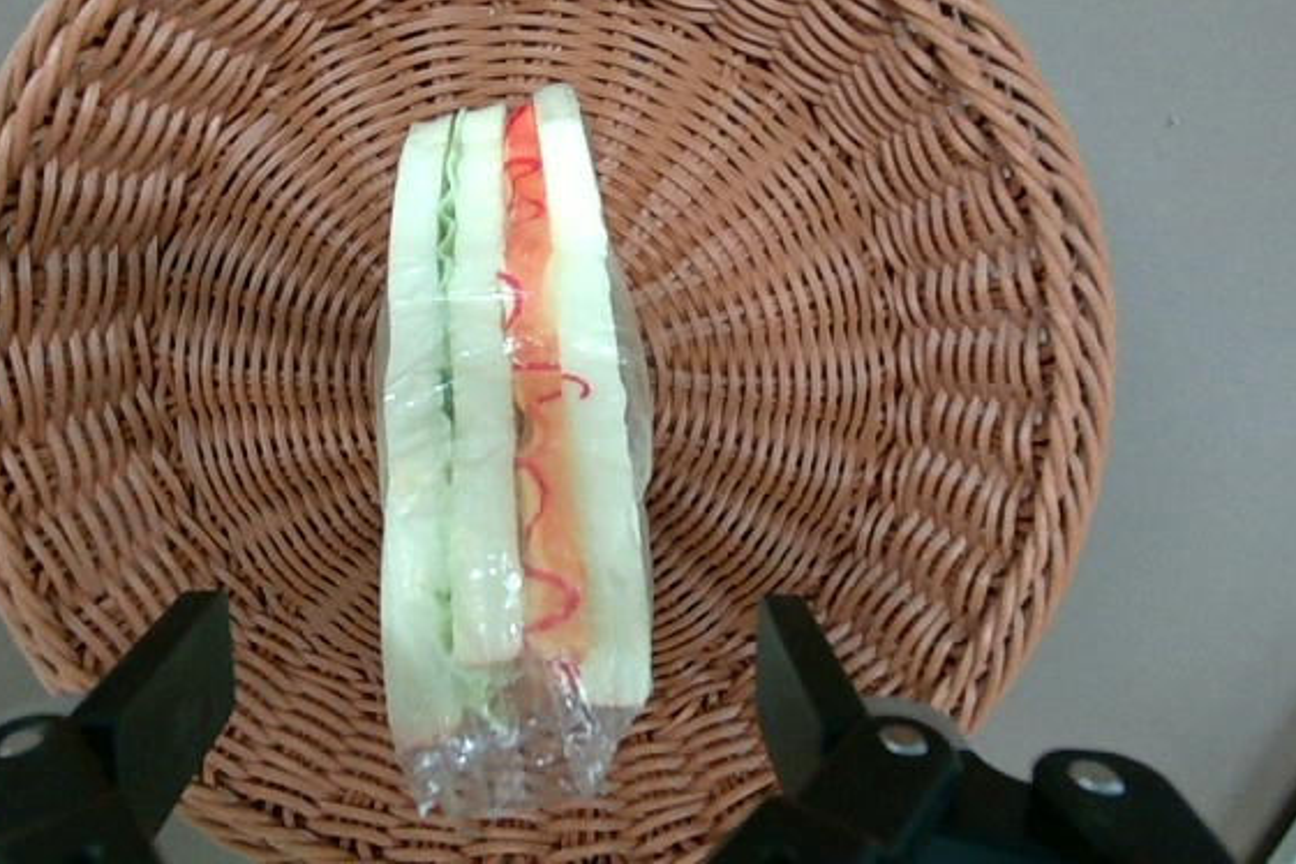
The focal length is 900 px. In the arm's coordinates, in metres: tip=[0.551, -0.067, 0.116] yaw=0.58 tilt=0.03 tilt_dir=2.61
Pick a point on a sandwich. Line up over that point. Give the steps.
Sandwich: pixel (511, 470)
Spot straight below the gripper: (501, 608)
Offset right in the image ≈ 0.002 m
Offset up in the image ≈ 0.024 m
Image right, in the arm's axes = (cos(yaw), sin(yaw)) = (cos(0.58), sin(0.58)) = (0.836, 0.548)
Image up, in the arm's axes = (-sin(yaw), cos(yaw)) = (-0.548, 0.836)
Move = offset right × image right + offset up × image up = 0.002 × (0.836, 0.548) + 0.024 × (-0.548, 0.836) = (-0.011, 0.021) m
New position = tip + move = (0.551, -0.067) + (-0.011, 0.021) = (0.540, -0.046) m
Distance to move = √((-0.011)² + 0.021²) = 0.024 m
Lined up already (within 0.02 m)? 0.024 ≥ 0.02, so no
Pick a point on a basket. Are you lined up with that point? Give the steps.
Basket: pixel (865, 218)
Spot straight below the gripper: (501, 608)
Offset right in the image ≈ 0.098 m
Offset up in the image ≈ 0.067 m
Image right, in the arm's axes = (cos(yaw), sin(yaw)) = (cos(0.58), sin(0.58)) = (0.836, 0.548)
Image up, in the arm's axes = (-sin(yaw), cos(yaw)) = (-0.548, 0.836)
Move = offset right × image right + offset up × image up = 0.098 × (0.836, 0.548) + 0.067 × (-0.548, 0.836) = (0.045, 0.110) m
New position = tip + move = (0.551, -0.067) + (0.045, 0.110) = (0.596, 0.043) m
Distance to move = √(0.045² + 0.110²) = 0.119 m
Lined up (within 0.02 m)? 0.119 ≥ 0.02, so no
